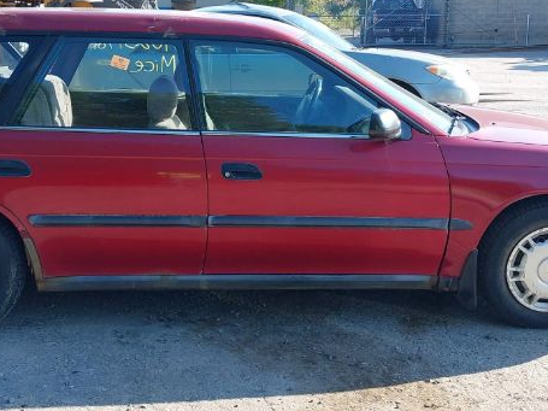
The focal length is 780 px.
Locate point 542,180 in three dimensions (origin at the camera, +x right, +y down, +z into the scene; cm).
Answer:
(132, -13, 397)

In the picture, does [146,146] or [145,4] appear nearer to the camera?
[146,146]

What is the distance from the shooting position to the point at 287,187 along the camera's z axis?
3.84 m

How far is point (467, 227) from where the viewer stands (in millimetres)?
3990

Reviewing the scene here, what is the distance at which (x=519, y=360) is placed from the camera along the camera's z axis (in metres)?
3.86

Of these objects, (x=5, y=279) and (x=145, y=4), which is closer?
(x=5, y=279)

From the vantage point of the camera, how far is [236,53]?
4.07 m

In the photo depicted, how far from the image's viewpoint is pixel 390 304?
178 inches

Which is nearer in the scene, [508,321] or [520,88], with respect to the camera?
[508,321]

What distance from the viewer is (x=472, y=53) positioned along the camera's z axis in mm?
24265

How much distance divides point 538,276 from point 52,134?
2.58 metres

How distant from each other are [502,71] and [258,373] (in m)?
15.7

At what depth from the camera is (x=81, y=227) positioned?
12.6ft

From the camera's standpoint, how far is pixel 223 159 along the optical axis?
150 inches

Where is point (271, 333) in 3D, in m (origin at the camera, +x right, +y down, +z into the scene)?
(-0.02, 0.65, 4.07)

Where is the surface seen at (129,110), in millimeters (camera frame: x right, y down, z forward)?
(-734, -483, 3886)

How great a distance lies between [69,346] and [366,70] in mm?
2120

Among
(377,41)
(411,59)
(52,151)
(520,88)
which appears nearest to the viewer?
(52,151)

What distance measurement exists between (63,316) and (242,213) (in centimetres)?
119

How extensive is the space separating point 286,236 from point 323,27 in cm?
696

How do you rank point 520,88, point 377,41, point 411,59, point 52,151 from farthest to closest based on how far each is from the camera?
point 377,41
point 520,88
point 411,59
point 52,151

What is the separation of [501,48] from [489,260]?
23437 mm

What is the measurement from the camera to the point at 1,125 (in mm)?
3794
